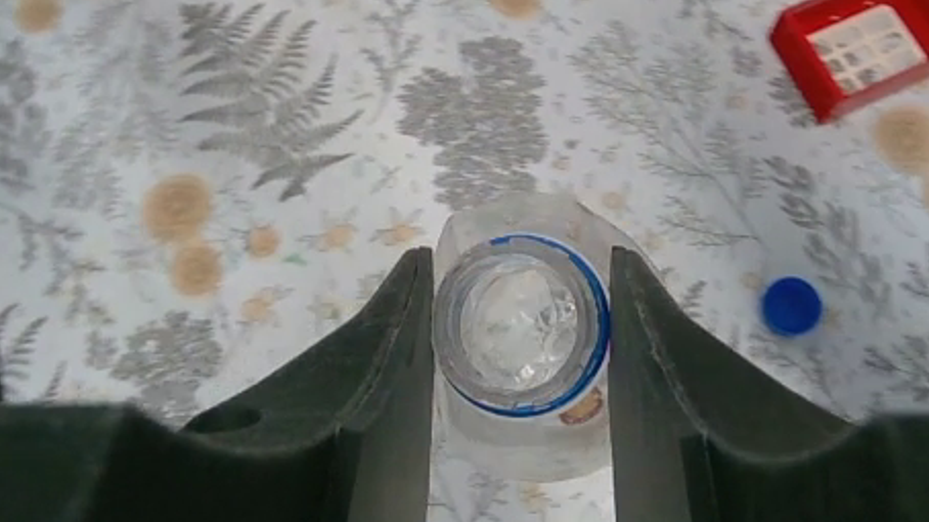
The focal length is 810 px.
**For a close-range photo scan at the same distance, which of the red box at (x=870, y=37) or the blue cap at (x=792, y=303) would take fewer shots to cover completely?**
the blue cap

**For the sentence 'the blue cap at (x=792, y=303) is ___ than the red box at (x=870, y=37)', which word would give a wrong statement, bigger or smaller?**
bigger

